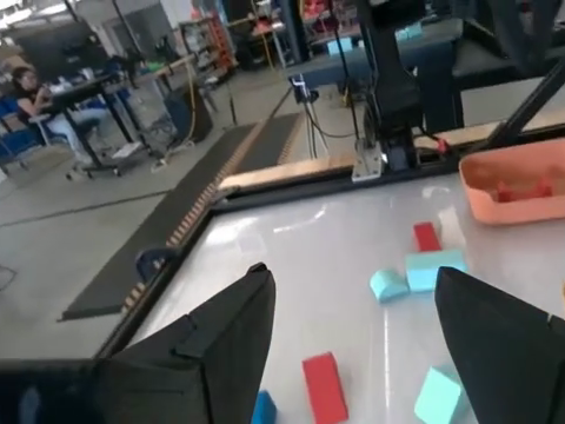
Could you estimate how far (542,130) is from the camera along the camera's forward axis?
1.853 ft

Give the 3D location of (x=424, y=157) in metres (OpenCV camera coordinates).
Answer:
(0.240, -0.092, 0.623)

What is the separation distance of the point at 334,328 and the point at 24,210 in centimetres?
442.7

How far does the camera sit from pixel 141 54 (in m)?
4.185

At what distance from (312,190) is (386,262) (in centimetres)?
24.0

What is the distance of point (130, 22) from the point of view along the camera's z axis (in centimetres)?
409.1

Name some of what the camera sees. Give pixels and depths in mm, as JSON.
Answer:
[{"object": "orange bin", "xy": [533, 180], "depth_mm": 475}]

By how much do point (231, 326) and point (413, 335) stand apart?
331mm

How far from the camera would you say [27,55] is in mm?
3507

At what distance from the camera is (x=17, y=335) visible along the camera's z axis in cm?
213.2

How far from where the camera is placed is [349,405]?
1.054ft

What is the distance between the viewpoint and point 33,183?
15.673ft

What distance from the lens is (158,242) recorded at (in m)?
2.493

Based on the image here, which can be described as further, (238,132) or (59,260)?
(238,132)

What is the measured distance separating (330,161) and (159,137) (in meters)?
3.872

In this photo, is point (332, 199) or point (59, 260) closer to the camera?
point (332, 199)

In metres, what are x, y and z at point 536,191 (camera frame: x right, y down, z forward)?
(0.328, -0.027, 0.460)

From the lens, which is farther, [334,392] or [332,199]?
[332,199]
